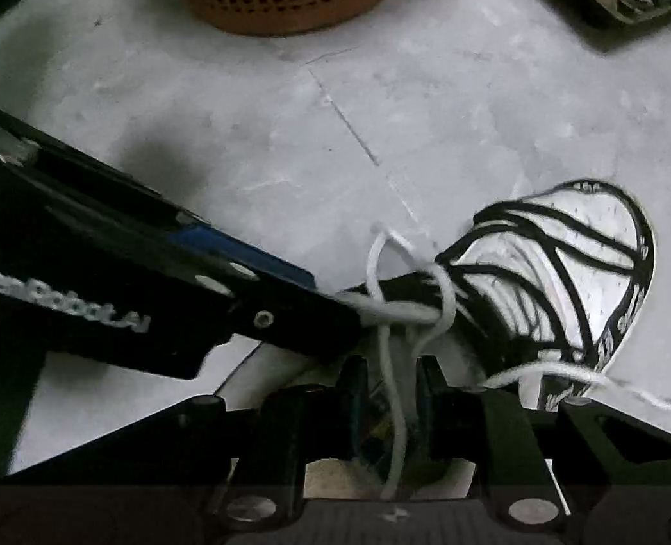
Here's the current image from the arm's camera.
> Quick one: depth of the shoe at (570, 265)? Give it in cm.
Its depth is about 19.7cm.
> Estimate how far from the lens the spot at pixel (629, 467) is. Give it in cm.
It's 5.7cm away.
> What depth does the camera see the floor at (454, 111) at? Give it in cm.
Looks like 29.2cm.
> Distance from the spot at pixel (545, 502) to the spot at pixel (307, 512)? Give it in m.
It comes to 0.032m.
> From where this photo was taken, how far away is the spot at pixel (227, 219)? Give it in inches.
The camera is 11.2in from the spot at pixel (227, 219).
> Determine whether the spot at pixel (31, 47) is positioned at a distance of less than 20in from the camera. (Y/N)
Y
